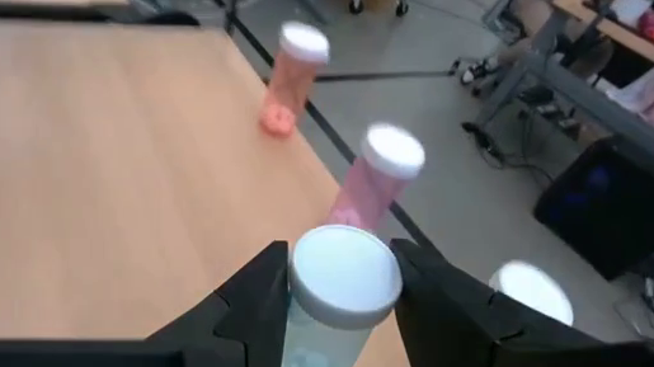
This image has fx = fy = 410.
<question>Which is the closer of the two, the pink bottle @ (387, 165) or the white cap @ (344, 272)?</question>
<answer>white cap</answer>
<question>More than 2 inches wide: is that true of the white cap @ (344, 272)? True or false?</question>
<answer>False</answer>
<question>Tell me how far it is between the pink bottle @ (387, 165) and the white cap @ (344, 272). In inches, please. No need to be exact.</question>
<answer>3</answer>
